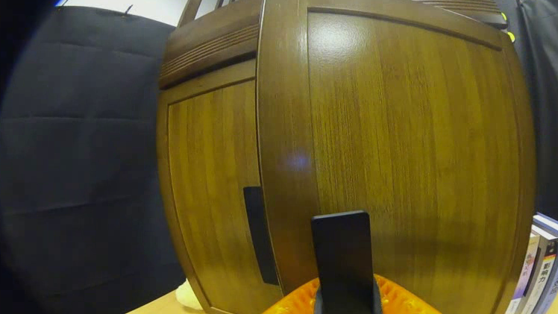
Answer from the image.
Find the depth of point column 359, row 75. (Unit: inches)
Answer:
Approximately 6.1 inches.
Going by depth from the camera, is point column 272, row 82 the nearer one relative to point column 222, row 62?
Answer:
Yes.
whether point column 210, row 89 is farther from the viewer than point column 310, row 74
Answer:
Yes.
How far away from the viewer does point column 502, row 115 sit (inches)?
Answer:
Approximately 5.8 inches.
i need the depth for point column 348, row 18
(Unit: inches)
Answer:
Approximately 6.0 inches.
